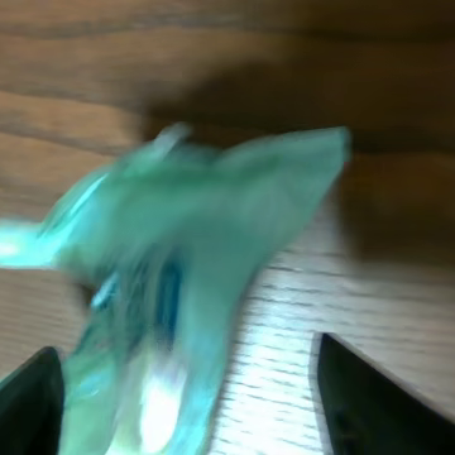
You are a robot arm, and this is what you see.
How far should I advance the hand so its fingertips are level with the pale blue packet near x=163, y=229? 3.7 cm
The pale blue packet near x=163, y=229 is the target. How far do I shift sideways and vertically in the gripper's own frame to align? Left by 0.4 cm, up by 2.0 cm
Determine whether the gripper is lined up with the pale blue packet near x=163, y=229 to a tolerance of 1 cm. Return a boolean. False
